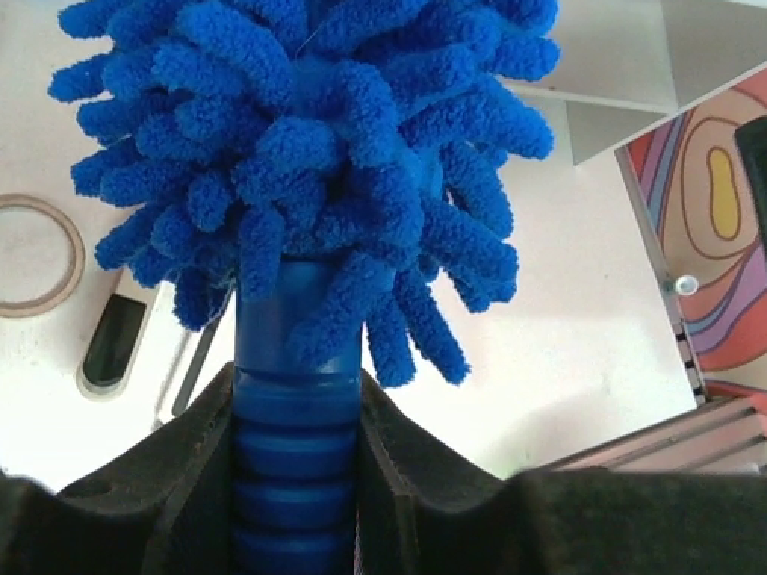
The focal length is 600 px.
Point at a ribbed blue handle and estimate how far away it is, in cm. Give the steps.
Location: (297, 413)
Endpoints: (237, 464), (353, 468)
Size in pixels = sqrt((353 - 237)**2 + (468 - 464)**2) = 116 px
Real size ~ 2.1 cm
Distance = focal length * real size / size in pixels = 600 * 2.1 / 116 = 10.9 cm
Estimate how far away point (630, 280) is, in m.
0.606
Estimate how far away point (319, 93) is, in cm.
9.1
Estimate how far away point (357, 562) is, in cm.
11.2
